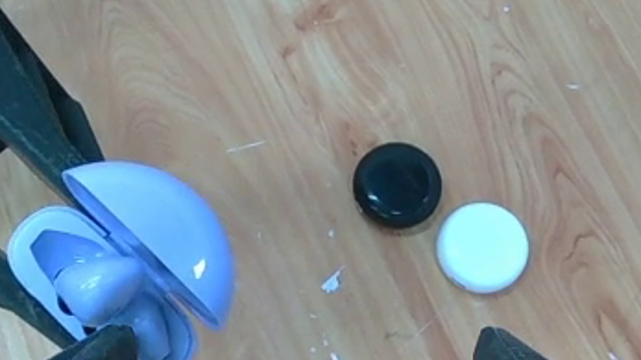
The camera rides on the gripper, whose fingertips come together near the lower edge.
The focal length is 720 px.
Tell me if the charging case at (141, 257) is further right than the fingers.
No

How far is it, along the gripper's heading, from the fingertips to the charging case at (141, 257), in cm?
1.6 cm

